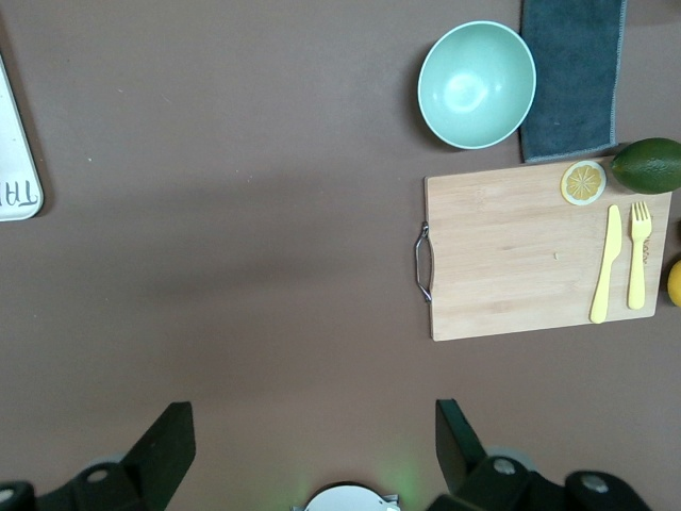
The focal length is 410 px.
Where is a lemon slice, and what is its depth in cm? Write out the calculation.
Location: (582, 183)
Endpoints: (561, 183), (605, 183)
Size in the image = 605 - 561 = 44 px
Physical size ~ 5.9 cm
Distance = focal length * physical size / size in the image = 410 * 5.9 / 44 = 55.0 cm
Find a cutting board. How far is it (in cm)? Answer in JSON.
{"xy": [516, 252], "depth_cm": 56.0}
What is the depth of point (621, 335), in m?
0.615
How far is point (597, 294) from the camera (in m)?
0.582
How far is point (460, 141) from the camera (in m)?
0.487
